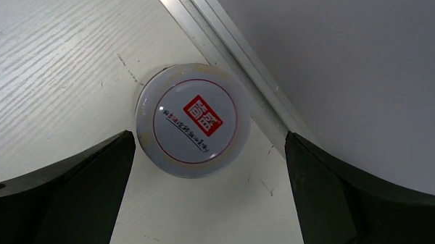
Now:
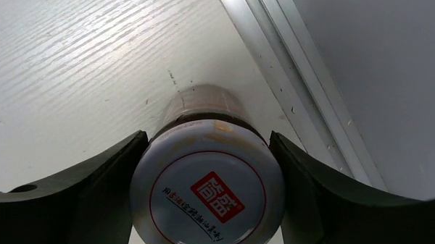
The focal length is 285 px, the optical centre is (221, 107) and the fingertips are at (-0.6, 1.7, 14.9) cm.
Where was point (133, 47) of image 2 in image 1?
[83, 37]
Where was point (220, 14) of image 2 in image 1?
[154, 2]
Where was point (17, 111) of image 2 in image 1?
out of view
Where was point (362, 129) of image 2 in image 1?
[288, 92]
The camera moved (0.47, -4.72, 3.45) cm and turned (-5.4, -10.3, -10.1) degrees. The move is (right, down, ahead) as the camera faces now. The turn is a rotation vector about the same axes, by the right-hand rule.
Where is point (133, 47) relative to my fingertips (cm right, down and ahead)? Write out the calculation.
Match in image 1: (83, 37)
Lens distortion: small
With the camera's turn undone = (83, 37) rotated by (5.4, 10.3, 10.1) degrees = (154, -5)
Disparity in y = -5 - 47 = -52 px
Pixels from centre = -5 - 107 = -112 px
Depth = (focal length * move down - pixels from centre * move ahead) / disparity = (285 * (-4.72) - (-112) * 3.45) / (-52) = (-1345.2 - (-386.4)) / (-52) = -958.8 / (-52) = 18.4 cm
Right of the camera = (x - centre x) * depth / focal length = (133 - 221) * 18.4 / 285 = -5.7 cm
Down from the camera = (y - centre y) * depth / focal length = (47 - 107) * 18.4 / 285 = -3.9 cm
From the fingertips = (right, down, depth) - fingertips = (-5.7, -3.9, 18.4) - (-0.6, 1.7, 14.9) = (-5.1, -5.6, 3.5) cm
Is that point where the fingertips would close? no
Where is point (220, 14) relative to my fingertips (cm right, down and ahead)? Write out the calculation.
Match in image 1: (154, 2)
Lens distortion: small
With the camera's turn undone = (154, 2) rotated by (5.4, 10.3, 10.1) degrees = (227, -33)
Disparity in y = -33 - 14 = -47 px
Pixels from centre = -33 - 107 = -140 px
Depth = (focal length * move down - pixels from centre * move ahead) / disparity = (285 * (-4.72) - (-140) * 3.45) / (-47) = (-1345.2 - (-483)) / (-47) = -862.2 / (-47) = 18.3 cm
Right of the camera = (x - centre x) * depth / focal length = (220 - 221) * 18.3 / 285 = -0.1 cm
Down from the camera = (y - centre y) * depth / focal length = (14 - 107) * 18.3 / 285 = -6.0 cm
From the fingertips = (right, down, depth) - fingertips = (-0.1, -6.0, 18.3) - (-0.6, 1.7, 14.9) = (0.5, -7.7, 3.4) cm
Is that point where the fingertips would close? no
